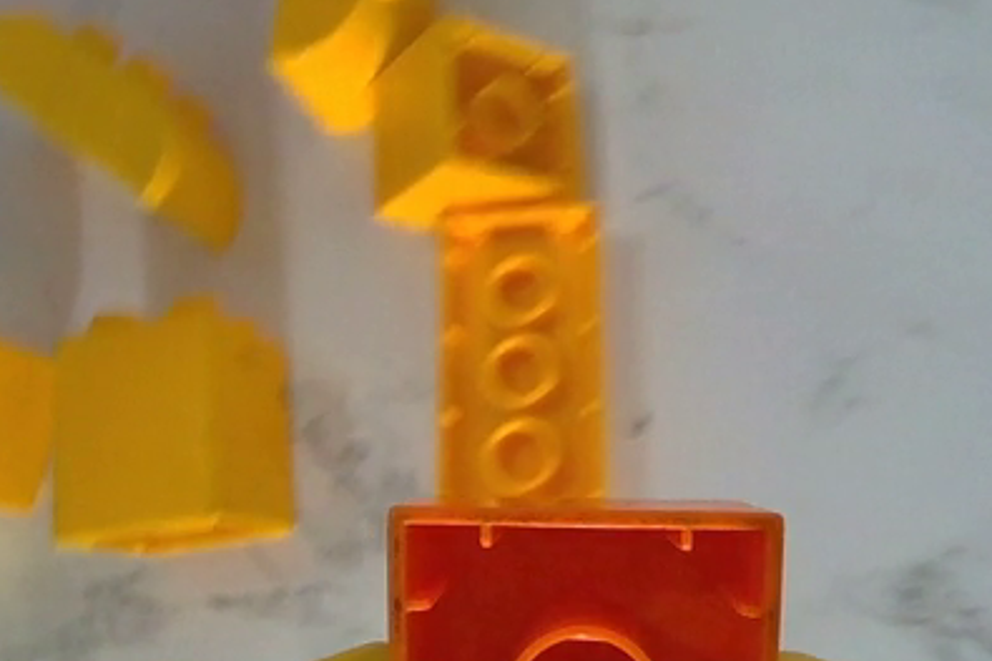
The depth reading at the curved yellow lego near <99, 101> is one hundred ninety-five millimetres.
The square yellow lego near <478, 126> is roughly forty-one millimetres across.
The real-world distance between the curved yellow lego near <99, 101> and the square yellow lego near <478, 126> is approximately seventy-six millimetres.
